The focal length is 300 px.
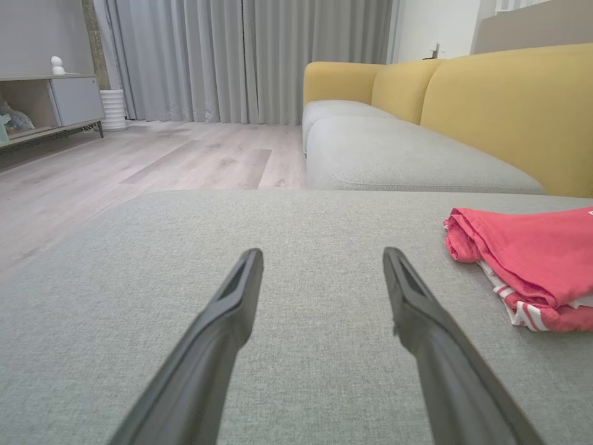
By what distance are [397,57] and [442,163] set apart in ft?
8.976

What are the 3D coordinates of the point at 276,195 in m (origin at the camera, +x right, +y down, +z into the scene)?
(-0.030, -0.041, 0.470)

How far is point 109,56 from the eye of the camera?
3320mm

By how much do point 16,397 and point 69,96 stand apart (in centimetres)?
270.9

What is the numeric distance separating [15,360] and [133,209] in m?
0.261

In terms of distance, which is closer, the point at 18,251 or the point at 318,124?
the point at 18,251

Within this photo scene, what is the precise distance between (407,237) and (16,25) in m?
3.045

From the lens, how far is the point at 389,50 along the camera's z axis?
3.193m

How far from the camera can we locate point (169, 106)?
11.666 feet

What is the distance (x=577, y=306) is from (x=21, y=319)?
425mm

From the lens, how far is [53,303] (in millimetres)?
256

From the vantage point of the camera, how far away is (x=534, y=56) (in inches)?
32.70

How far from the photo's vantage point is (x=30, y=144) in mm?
2370

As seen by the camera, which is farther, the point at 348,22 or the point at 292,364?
the point at 348,22

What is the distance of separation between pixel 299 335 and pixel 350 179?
516 mm

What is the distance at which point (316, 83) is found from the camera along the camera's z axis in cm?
269.4

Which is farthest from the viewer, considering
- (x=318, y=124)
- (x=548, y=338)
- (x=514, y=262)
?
(x=318, y=124)

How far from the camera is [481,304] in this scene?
232 mm

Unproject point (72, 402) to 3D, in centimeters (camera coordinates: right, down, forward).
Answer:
(-13.4, 10.7, 17.9)

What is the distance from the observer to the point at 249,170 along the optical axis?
191.5 centimetres

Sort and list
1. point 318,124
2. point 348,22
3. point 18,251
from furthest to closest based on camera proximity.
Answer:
point 348,22 → point 318,124 → point 18,251

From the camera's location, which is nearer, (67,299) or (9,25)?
(67,299)

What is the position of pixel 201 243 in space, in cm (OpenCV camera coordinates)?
(-9.9, 2.3, 32.6)
